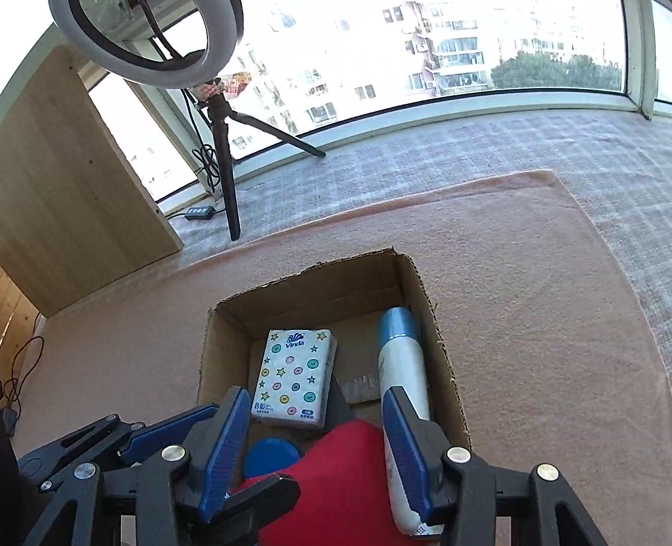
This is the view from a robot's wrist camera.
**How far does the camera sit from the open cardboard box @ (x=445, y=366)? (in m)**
Looks like 0.167 m.

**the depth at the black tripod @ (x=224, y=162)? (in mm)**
Around 378 mm.

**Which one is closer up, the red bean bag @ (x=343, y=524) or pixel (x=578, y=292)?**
The red bean bag @ (x=343, y=524), by the look of it.

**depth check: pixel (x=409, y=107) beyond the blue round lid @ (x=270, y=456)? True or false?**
True.

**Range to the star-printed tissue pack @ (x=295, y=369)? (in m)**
About 0.222 m from the camera.

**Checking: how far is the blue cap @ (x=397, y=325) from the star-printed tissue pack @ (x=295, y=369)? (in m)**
Around 0.082 m, point to point.

